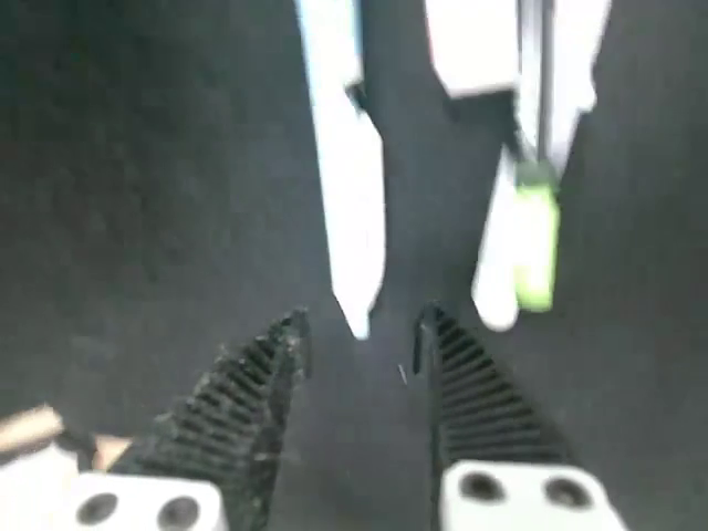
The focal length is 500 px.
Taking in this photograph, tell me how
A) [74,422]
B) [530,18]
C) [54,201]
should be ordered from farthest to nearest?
[74,422] → [54,201] → [530,18]

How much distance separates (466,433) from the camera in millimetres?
90

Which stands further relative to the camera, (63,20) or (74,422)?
(74,422)

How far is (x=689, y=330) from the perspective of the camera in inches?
6.42

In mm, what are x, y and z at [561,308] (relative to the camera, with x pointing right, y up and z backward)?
(68, -16, -161)

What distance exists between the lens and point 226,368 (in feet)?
0.351

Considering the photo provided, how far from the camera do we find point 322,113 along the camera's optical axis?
0.132 metres

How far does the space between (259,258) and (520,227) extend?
7.7cm

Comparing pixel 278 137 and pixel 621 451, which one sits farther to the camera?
pixel 621 451

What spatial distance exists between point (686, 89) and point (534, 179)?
0.047m

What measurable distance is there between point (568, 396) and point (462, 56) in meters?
0.122

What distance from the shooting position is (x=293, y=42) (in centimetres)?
12.8

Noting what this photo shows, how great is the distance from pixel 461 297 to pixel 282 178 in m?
0.067

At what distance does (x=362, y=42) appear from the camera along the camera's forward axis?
128 mm

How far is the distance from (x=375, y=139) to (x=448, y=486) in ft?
0.297

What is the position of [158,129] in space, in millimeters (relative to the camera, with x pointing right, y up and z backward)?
(-52, 36, -139)

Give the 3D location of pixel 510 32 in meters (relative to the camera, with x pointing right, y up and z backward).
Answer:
(0.038, 0.053, -0.118)

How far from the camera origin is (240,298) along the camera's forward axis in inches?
6.41

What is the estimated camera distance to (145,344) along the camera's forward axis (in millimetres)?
172

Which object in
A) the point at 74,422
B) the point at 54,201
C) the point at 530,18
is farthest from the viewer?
the point at 74,422

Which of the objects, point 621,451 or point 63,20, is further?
point 621,451

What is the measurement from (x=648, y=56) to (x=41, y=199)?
0.172 metres

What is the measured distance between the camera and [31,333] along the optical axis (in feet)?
0.560
